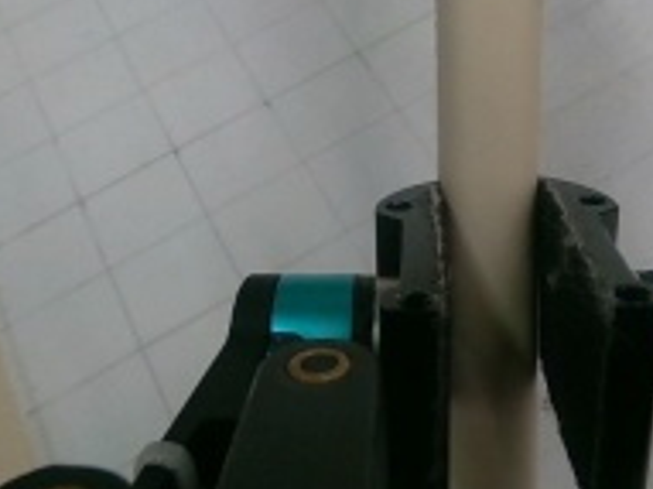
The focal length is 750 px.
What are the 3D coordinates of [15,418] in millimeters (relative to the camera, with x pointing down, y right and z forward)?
(34, -61, 157)

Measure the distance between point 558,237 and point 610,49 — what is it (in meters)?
0.094

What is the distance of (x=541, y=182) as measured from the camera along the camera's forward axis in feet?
0.338

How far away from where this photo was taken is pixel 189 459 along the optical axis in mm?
70

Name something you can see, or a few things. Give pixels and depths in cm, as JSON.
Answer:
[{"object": "beige utensil handle", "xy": [487, 15], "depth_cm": 8.9}]

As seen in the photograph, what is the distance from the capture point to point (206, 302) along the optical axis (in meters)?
0.158

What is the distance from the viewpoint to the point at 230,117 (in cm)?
17.5

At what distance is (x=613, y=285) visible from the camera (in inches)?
2.92

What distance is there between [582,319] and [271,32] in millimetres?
127

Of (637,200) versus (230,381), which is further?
(637,200)

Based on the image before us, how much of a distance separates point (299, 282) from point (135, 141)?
0.104m

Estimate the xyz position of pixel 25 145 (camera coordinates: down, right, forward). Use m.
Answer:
(-0.024, -0.070, 0.183)

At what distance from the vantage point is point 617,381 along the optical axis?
7.3 centimetres

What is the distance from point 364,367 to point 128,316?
0.338ft

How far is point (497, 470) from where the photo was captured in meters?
0.099

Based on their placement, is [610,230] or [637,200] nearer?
[610,230]

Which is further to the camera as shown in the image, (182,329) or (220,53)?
(220,53)

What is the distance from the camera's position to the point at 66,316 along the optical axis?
6.44 inches
